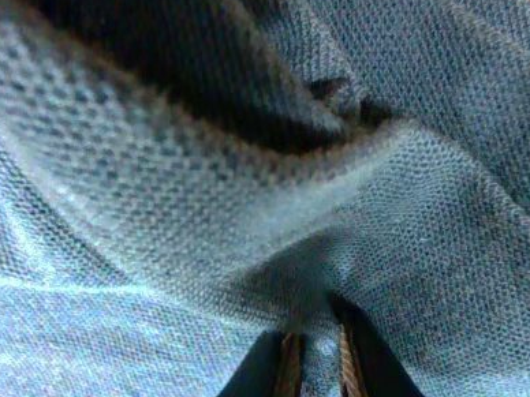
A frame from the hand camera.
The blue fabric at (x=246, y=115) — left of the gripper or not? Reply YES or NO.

YES

